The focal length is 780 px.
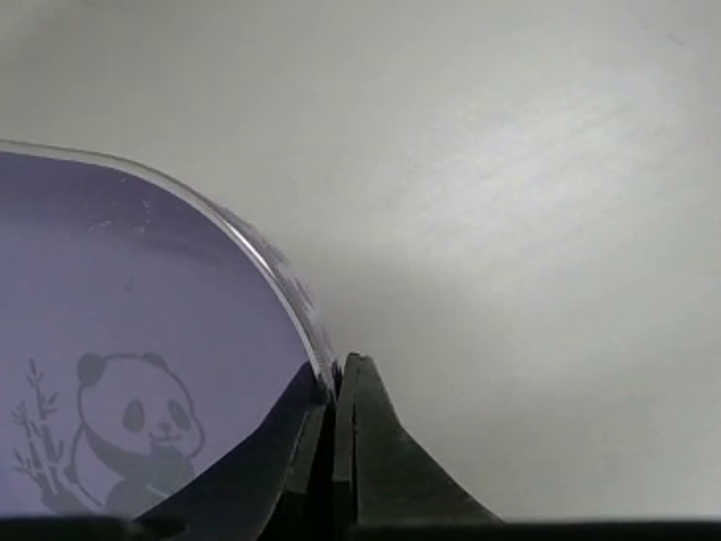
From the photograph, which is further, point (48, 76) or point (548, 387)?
point (48, 76)

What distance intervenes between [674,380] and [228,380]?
14.8 centimetres

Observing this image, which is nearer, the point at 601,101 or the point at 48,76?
the point at 601,101

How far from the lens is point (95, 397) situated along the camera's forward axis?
187mm

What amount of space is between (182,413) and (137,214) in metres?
0.046

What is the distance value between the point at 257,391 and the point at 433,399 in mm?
106

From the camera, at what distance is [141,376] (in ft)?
0.593

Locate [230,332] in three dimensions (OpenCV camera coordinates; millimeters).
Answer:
(-28, 14, 170)

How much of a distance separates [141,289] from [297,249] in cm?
10.5

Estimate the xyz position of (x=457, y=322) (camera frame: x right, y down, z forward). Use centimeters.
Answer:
(3.2, 1.8, 26.2)

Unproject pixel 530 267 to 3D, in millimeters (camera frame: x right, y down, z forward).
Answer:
(56, -1, 257)

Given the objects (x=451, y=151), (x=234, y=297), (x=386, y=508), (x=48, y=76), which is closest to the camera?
(x=386, y=508)

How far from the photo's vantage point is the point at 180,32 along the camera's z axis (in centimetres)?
29.2

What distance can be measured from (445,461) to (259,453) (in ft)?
0.576

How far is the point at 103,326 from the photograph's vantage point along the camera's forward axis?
18.2 centimetres

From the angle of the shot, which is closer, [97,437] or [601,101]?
[97,437]

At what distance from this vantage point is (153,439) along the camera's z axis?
0.183m

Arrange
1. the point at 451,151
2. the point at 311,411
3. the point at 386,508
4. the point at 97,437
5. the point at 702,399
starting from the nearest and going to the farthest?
1. the point at 386,508
2. the point at 311,411
3. the point at 97,437
4. the point at 702,399
5. the point at 451,151

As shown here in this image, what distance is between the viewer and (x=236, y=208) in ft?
0.931

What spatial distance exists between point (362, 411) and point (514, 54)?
18.3 centimetres

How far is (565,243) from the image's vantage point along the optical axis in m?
0.255

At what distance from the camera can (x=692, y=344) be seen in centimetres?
24.4

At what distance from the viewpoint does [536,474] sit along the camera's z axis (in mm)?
254
